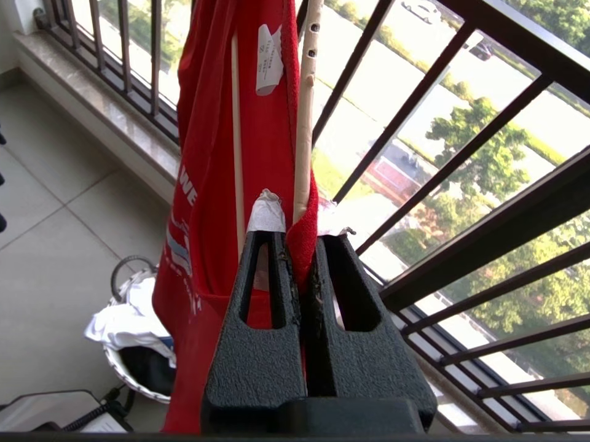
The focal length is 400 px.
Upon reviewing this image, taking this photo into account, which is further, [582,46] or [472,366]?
[472,366]

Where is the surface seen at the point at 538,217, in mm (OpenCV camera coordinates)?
(421, -7, 726)

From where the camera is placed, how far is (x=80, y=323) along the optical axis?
117.8 cm

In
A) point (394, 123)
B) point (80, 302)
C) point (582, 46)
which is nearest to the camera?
point (582, 46)

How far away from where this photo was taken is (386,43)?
77.5cm

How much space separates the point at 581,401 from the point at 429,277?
42.5 centimetres

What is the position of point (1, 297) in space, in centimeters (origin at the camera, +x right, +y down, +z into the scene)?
(-92.0, 24.0, 115.3)

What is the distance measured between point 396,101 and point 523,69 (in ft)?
0.801

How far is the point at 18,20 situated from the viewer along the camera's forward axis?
128.2cm

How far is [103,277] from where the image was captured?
1262 mm

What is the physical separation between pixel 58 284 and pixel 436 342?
3.783ft

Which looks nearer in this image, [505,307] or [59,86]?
[505,307]

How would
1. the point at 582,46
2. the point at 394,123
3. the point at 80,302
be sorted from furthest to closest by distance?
1. the point at 80,302
2. the point at 394,123
3. the point at 582,46

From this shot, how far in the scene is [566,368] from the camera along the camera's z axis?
2.977 feet

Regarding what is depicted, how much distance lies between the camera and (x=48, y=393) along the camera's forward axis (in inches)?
35.06

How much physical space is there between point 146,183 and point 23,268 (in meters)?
0.492

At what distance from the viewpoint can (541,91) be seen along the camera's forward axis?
2.063 ft

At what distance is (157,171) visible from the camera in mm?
1316

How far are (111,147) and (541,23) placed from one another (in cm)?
129.6

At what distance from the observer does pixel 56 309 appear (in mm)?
1179

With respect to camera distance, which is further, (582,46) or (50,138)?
(50,138)

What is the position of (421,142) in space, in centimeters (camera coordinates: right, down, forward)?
(26.0, -16.2, 85.2)

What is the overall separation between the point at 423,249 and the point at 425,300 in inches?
5.79
